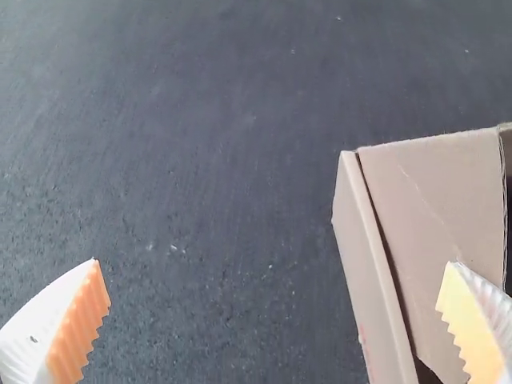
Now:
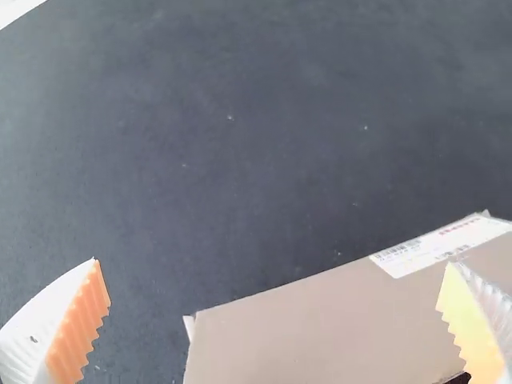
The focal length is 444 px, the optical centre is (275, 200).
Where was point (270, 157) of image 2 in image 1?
[379, 58]
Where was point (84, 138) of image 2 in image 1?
[176, 20]
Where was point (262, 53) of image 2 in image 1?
out of view
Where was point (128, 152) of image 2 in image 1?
[228, 35]
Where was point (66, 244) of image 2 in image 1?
[148, 113]
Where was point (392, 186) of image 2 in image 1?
[490, 103]
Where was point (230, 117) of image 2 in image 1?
[338, 18]
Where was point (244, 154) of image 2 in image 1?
[353, 52]
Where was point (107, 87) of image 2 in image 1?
out of view
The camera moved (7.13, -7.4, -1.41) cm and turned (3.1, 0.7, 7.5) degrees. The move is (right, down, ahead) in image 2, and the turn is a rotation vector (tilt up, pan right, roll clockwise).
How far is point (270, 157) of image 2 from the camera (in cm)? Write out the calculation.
Same point in image 1: (379, 58)
Lens distortion: too large to triangulate
Estimated depth ≈ 36.5 cm
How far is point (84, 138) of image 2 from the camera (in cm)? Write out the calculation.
Same point in image 1: (176, 20)
Lens distortion: too large to triangulate
Estimated depth ≈ 39.9 cm
